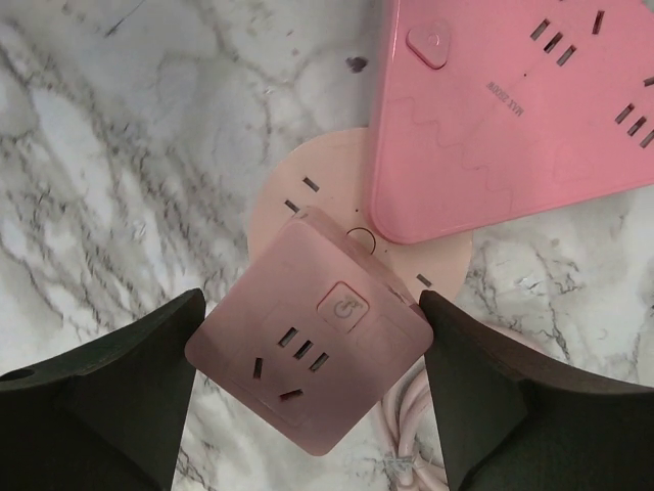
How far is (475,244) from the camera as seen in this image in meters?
0.205

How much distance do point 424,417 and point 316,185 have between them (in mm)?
147

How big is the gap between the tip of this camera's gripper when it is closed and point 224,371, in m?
0.041

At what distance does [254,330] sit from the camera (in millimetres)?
122

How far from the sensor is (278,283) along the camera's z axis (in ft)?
0.392

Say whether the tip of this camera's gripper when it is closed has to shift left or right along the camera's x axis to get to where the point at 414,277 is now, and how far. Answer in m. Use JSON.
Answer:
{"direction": "right", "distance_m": 0.044}

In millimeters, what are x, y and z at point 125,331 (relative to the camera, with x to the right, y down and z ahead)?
(-53, 21, 103)

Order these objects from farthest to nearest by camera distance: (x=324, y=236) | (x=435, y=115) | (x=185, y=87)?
(x=185, y=87) > (x=435, y=115) > (x=324, y=236)

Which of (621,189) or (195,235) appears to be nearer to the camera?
(621,189)

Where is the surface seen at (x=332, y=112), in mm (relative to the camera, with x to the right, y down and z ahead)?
(1, -68, 196)

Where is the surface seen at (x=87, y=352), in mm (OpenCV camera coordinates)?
(-55, 23, 89)

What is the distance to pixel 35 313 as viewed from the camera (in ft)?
0.743

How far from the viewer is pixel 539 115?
137 mm

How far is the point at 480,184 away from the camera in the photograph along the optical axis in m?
0.141

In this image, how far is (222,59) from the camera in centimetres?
19.4

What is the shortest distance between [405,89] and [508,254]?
0.110m

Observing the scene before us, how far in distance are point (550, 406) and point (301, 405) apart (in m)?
0.082

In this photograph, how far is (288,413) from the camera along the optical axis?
12.7 cm

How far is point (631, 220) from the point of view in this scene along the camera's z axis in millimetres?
198

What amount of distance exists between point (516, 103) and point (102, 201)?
201 millimetres

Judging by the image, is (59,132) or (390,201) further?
(59,132)

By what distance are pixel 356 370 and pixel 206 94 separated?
15.3cm

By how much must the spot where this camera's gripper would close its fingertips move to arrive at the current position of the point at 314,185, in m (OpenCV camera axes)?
(0.000, -0.046, 0.018)

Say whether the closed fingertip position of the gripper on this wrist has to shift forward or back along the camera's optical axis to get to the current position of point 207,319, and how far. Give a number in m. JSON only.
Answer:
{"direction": "back", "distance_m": 0.028}

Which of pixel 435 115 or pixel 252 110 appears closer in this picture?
pixel 435 115

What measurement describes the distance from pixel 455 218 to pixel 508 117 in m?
0.039

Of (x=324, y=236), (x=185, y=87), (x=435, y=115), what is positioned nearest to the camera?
(x=324, y=236)
